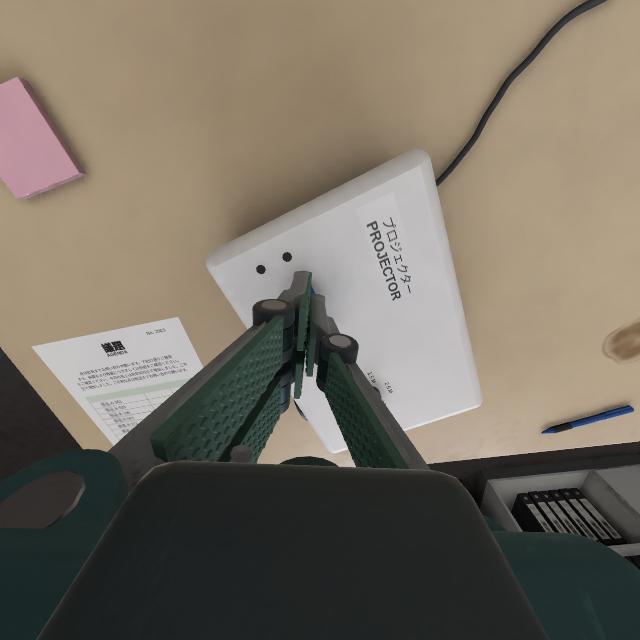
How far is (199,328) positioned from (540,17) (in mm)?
452

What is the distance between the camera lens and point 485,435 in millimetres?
425

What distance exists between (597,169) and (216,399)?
1.349 feet

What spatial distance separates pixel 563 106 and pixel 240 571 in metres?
0.39

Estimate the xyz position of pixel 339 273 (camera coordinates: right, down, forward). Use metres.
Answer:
(0.017, -0.040, 0.210)

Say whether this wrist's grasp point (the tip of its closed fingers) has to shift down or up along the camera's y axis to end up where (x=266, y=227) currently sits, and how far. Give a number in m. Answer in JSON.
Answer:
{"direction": "up", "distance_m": 0.075}

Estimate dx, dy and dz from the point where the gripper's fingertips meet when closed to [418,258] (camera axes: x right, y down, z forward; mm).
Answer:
(92, -52, 31)

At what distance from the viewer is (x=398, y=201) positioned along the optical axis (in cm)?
18.7

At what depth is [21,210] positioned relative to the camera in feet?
0.85

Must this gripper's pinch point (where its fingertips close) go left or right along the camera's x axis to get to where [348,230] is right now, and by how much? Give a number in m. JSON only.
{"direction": "right", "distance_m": 0.032}

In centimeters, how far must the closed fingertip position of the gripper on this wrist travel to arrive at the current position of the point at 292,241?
6.9

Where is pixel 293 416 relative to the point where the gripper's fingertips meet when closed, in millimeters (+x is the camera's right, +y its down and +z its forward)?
(-34, 156, 220)

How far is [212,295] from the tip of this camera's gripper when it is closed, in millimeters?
182

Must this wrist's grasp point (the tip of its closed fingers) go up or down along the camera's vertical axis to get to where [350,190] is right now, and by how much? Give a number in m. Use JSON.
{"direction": "up", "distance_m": 0.098}

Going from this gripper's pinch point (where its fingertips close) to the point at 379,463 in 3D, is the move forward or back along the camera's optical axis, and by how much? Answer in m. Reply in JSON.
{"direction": "back", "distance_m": 0.100}

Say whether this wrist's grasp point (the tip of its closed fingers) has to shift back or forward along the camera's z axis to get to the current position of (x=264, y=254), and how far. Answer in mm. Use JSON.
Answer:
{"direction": "forward", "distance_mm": 26}

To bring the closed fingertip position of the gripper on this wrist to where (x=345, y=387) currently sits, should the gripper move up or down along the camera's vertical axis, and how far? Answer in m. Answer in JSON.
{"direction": "down", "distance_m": 0.027}

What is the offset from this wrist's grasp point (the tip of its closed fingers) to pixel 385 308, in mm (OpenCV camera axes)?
(69, -11, 50)

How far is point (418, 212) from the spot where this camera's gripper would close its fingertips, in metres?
0.12

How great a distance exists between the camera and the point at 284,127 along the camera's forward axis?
235 millimetres
